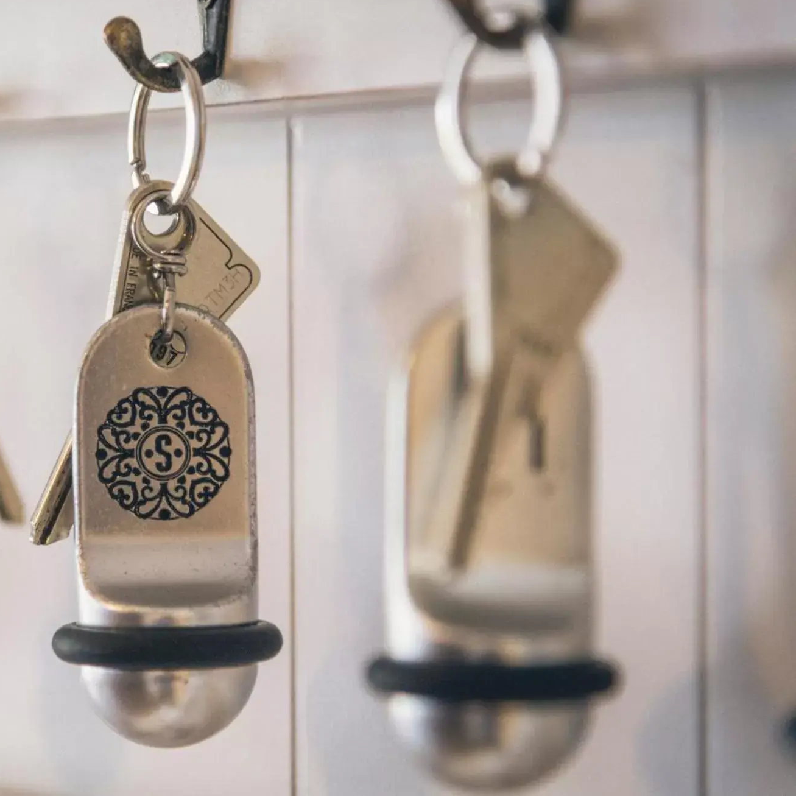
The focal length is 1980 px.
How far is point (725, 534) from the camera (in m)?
0.329
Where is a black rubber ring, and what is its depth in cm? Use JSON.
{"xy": [493, 680], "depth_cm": 29.7}
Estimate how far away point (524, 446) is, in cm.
30.8
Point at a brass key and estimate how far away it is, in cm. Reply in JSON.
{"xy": [516, 323], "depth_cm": 30.6}
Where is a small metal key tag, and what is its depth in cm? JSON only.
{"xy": [164, 473], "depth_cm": 29.8}
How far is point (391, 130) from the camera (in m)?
0.357
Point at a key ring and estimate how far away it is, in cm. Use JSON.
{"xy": [540, 107], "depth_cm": 30.9}
